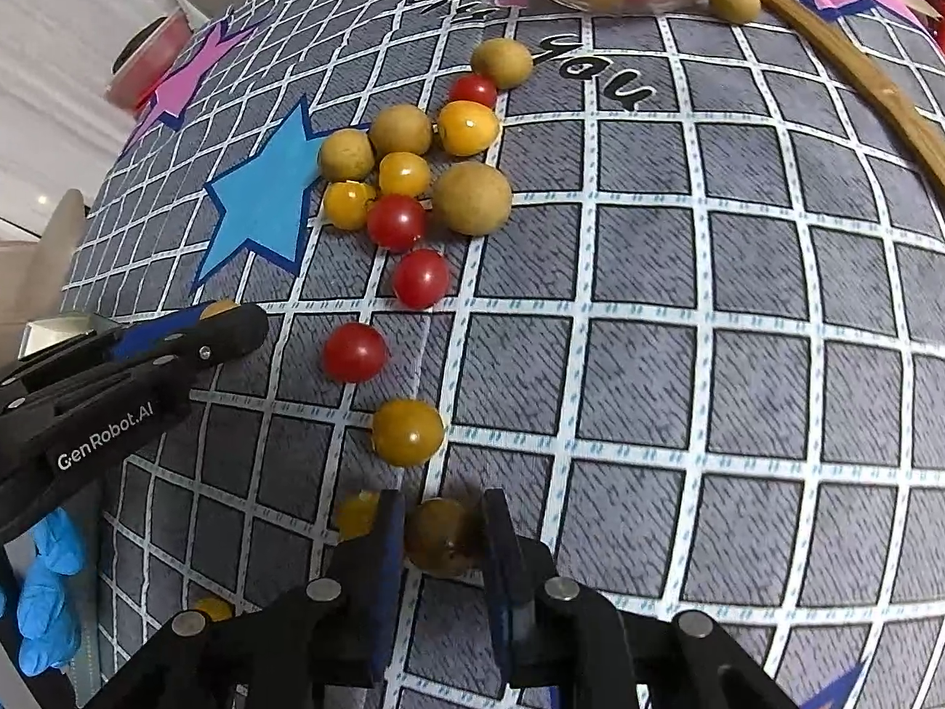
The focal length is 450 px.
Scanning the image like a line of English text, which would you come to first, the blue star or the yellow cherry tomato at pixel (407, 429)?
the blue star

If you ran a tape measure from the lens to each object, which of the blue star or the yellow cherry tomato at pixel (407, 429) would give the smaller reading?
the yellow cherry tomato

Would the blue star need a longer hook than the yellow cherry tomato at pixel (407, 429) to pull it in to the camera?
yes

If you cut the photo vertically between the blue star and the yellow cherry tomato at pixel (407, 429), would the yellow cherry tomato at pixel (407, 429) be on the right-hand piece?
yes

